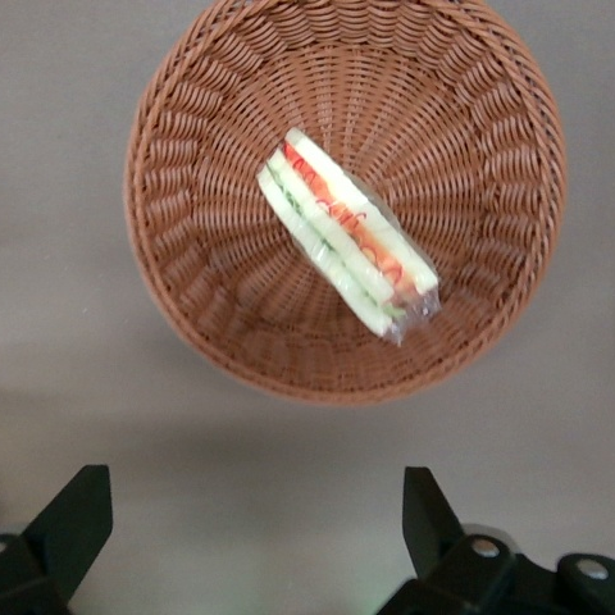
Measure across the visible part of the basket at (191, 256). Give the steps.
True size ~ 28.8 cm
Edge pixels: (126, 201), (563, 201)
Apparent size = 563 - 126 = 437 px
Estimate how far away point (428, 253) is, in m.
0.382
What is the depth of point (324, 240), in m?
0.305
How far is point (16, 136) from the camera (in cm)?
37.5
